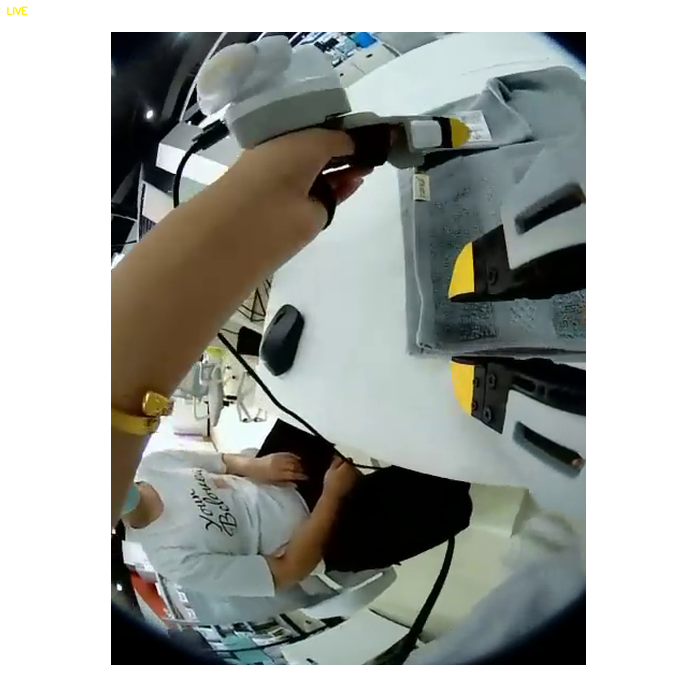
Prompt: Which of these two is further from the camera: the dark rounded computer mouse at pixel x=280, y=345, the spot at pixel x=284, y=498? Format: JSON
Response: {"result": "spot at pixel x=284, y=498"}

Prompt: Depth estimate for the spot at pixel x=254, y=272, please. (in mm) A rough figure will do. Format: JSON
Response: {"result_mm": 93}

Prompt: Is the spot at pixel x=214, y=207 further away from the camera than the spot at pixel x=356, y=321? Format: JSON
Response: {"result": false}

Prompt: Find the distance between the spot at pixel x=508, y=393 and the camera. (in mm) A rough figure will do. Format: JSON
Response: {"result_mm": 62}

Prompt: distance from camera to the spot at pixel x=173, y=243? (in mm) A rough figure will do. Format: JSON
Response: {"result_mm": 64}

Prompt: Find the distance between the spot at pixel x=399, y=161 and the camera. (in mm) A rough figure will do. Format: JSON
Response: {"result_mm": 118}

